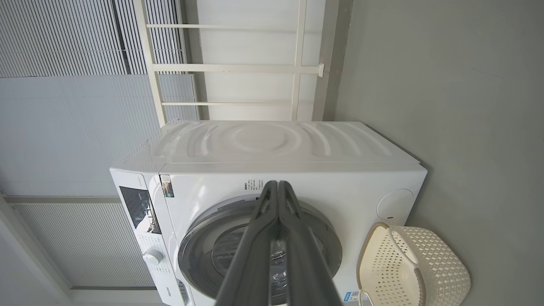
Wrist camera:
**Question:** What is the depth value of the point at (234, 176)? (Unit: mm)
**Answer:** 459 mm

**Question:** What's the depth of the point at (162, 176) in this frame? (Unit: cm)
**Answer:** 45.7 cm

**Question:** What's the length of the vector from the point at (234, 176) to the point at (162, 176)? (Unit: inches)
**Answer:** 6.3 in

